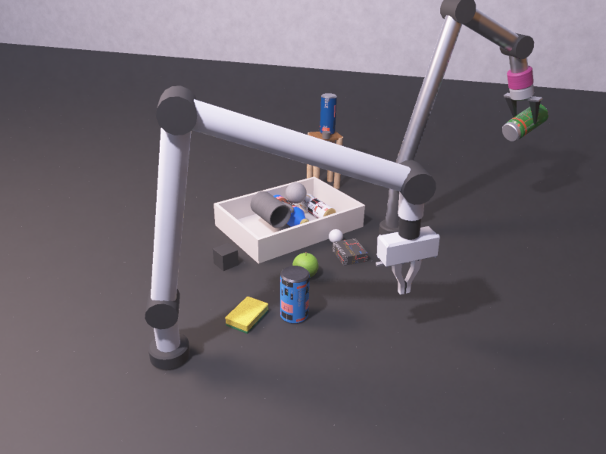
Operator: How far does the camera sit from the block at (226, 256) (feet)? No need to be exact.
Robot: 4
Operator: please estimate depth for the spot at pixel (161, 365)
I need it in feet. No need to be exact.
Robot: 3
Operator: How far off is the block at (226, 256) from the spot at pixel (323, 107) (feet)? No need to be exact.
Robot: 2
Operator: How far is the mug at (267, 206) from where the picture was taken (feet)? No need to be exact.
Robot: 5
